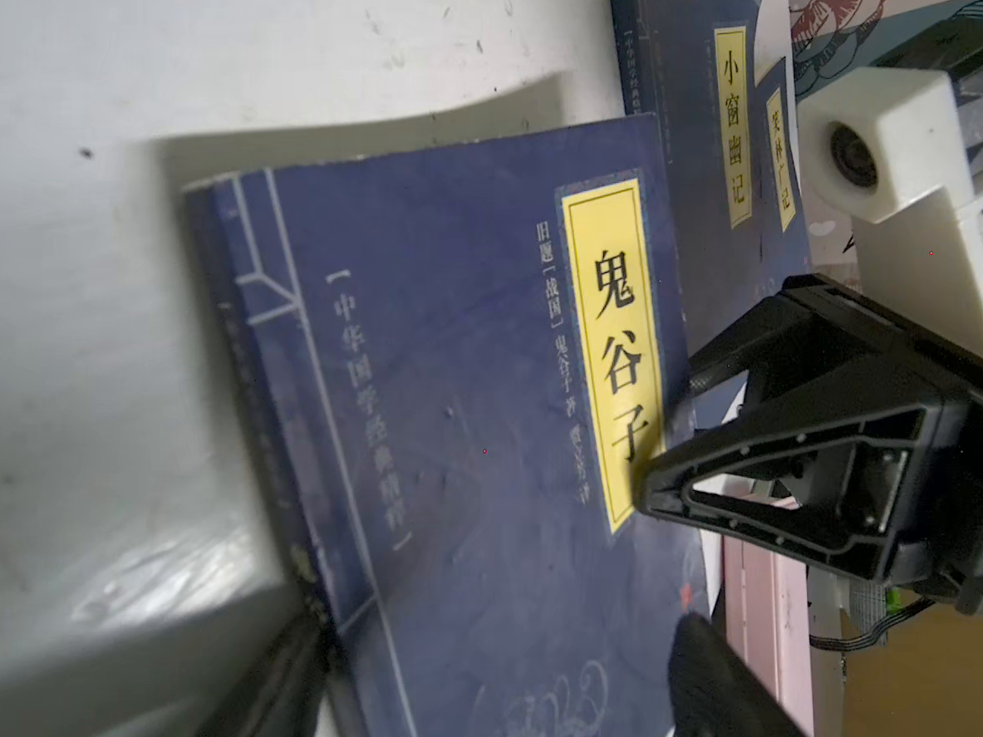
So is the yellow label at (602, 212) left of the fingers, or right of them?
The yellow label at (602, 212)? right.

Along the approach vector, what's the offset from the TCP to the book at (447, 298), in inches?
Still 1.6 in.

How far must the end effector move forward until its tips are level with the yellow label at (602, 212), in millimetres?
Approx. 88 mm.

